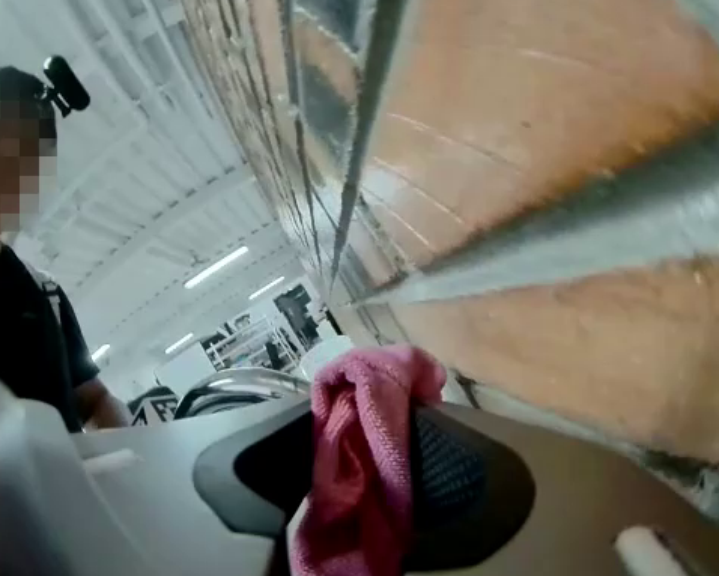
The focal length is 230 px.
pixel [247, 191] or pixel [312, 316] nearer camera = Pixel [247, 191]
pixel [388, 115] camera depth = 0.05 m
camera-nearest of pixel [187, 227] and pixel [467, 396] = Pixel [467, 396]
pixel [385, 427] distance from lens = 0.08 m
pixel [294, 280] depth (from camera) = 4.43 m
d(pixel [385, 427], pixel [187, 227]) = 3.42 m
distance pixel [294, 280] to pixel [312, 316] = 0.82 m
